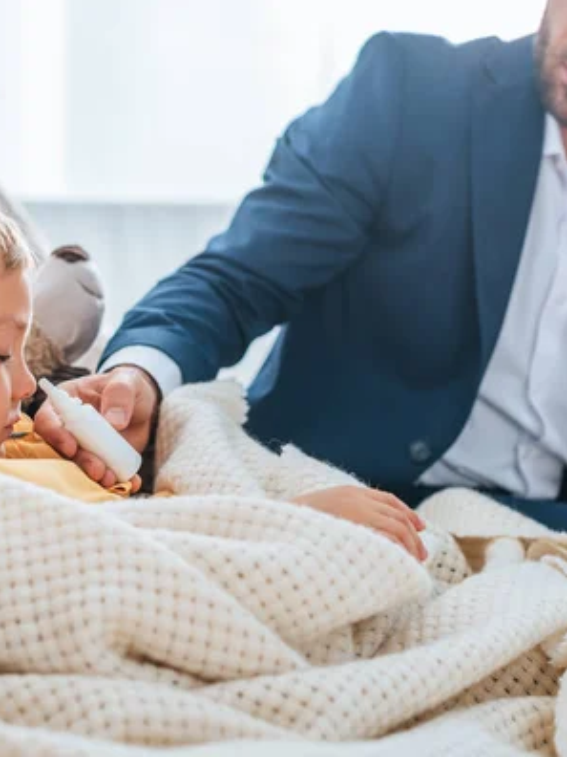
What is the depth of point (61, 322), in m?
1.148
